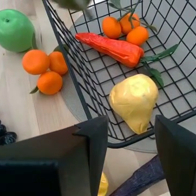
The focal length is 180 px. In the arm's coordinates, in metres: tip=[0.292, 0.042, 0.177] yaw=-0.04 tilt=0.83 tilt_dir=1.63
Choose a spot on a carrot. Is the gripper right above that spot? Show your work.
Carrot: at (110, 46)
Going straight down, the gripper lands at: (127, 145)
Error right in the image ≈ -0.026 m
Error up in the image ≈ 0.200 m
Image right, in the arm's axes = (cos(yaw), sin(yaw)) = (cos(-0.04), sin(-0.04)) = (0.999, -0.040)
Image up, in the arm's axes = (-sin(yaw), cos(yaw)) = (0.040, 0.999)
Move = error right × image right + error up × image up = -0.026 × (0.999, -0.040) + 0.200 × (0.040, 0.999) = (-0.018, 0.201) m
Target = tip + move = (0.292, 0.042) + (-0.018, 0.201) = (0.274, 0.243) m
Length of the move = √((-0.018)² + 0.201²) = 0.202 m
Lined up (within 0.02 m)? 0.202 ≥ 0.02, so no
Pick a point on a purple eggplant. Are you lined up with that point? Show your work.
Purple eggplant: at (143, 175)
Going straight down, the gripper lands at: (127, 145)
Error right in the image ≈ 0.019 m
Error up in the image ≈ -0.018 m
Image right, in the arm's axes = (cos(yaw), sin(yaw)) = (cos(-0.04), sin(-0.04)) = (0.999, -0.040)
Image up, in the arm's axes = (-sin(yaw), cos(yaw)) = (0.040, 0.999)
Move = error right × image right + error up × image up = 0.019 × (0.999, -0.040) + (-0.018) × (0.040, 0.999) = (0.018, -0.019) m
Target = tip + move = (0.292, 0.042) + (0.018, -0.019) = (0.310, 0.023) m
Length of the move = √(0.018² + (-0.019)²) = 0.026 m
Lined up (within 0.02 m)? 0.026 ≥ 0.02, so no
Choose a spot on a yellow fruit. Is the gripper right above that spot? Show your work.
Yellow fruit: at (135, 102)
Going straight down, the gripper lands at: (127, 145)
Error right in the image ≈ 0.011 m
Error up in the image ≈ 0.070 m
Image right, in the arm's axes = (cos(yaw), sin(yaw)) = (cos(-0.04), sin(-0.04)) = (0.999, -0.040)
Image up, in the arm's axes = (-sin(yaw), cos(yaw)) = (0.040, 0.999)
Move = error right × image right + error up × image up = 0.011 × (0.999, -0.040) + 0.070 × (0.040, 0.999) = (0.014, 0.069) m
Target = tip + move = (0.292, 0.042) + (0.014, 0.069) = (0.306, 0.111) m
Length of the move = √(0.014² + 0.069²) = 0.070 m
Lined up (within 0.02 m)? 0.070 ≥ 0.02, so no
